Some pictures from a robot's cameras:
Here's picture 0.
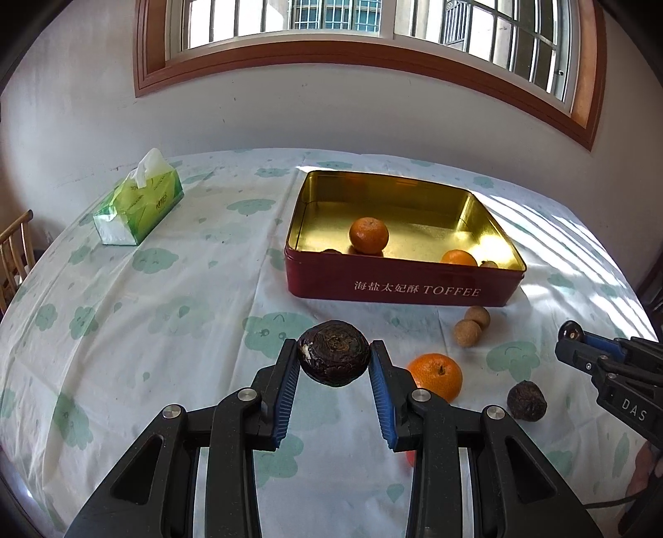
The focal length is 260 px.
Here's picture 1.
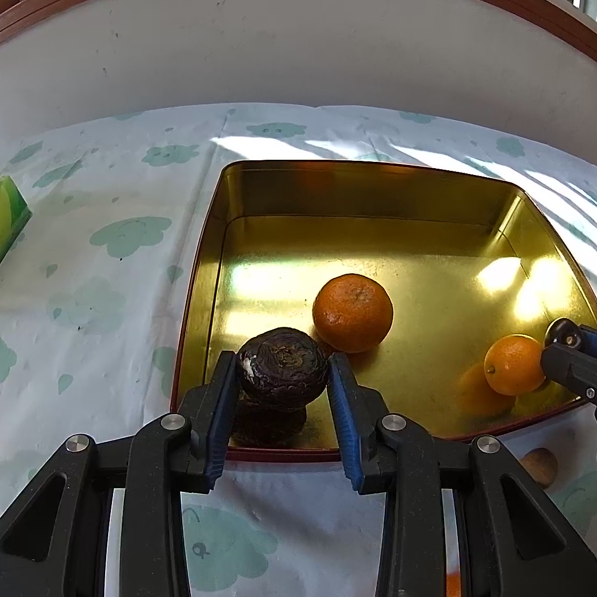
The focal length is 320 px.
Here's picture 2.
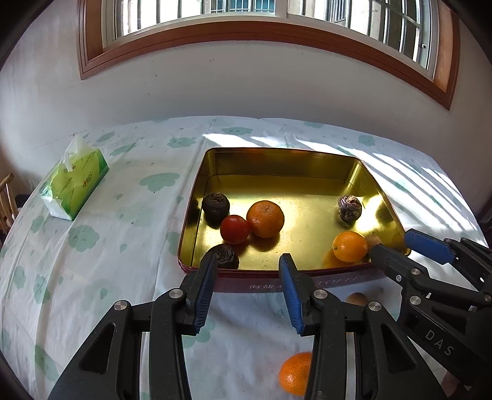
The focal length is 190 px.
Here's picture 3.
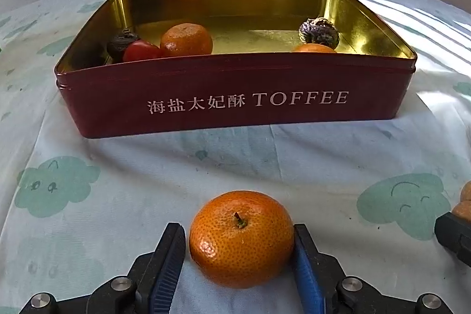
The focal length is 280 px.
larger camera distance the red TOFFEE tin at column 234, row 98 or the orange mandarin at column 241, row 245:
red TOFFEE tin
